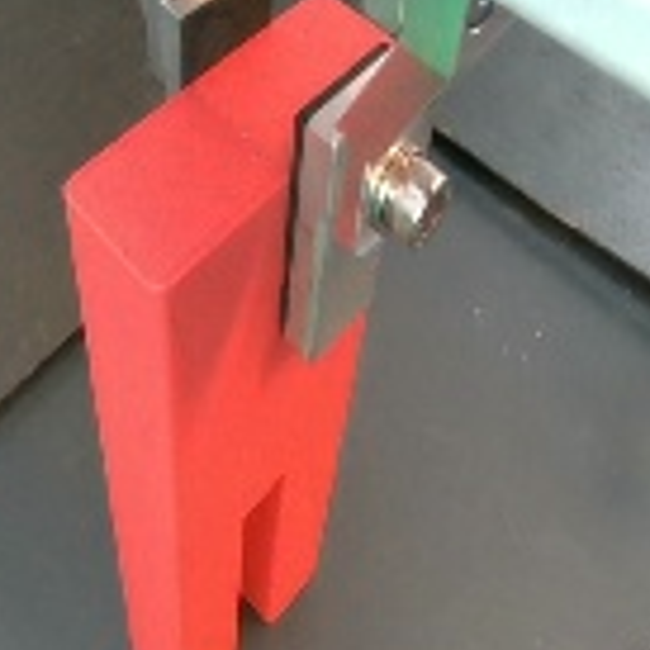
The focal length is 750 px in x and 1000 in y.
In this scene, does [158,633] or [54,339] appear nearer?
[158,633]

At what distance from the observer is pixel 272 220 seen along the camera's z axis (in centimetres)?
13.5

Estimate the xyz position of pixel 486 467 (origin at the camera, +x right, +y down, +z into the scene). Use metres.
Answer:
(0.059, 0.040, 0.285)

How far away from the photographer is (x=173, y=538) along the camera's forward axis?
164 mm

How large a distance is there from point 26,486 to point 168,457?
0.430 ft

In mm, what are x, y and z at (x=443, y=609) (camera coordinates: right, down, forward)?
(40, 72, 253)

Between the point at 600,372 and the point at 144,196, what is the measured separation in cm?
23.7

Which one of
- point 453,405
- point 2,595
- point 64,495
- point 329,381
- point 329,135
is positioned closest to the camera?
point 329,135

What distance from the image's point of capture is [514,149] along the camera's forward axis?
0.35 meters

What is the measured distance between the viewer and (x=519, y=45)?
0.36m

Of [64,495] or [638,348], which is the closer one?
[64,495]

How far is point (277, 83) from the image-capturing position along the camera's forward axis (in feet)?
0.48

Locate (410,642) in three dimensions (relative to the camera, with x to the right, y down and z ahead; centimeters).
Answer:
(2.8, 7.9, 24.6)

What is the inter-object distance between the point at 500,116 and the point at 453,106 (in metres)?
0.02

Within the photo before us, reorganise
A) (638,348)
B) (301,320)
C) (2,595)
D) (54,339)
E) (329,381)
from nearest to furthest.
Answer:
(301,320)
(329,381)
(2,595)
(54,339)
(638,348)

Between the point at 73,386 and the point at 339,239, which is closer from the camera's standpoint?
the point at 339,239

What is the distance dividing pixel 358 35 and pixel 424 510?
153mm

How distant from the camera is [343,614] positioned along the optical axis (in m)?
0.25

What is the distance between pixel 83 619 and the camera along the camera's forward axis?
231 millimetres

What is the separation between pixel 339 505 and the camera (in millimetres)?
267

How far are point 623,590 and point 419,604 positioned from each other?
0.07 metres

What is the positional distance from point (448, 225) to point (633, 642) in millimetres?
152

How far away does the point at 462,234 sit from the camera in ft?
1.13
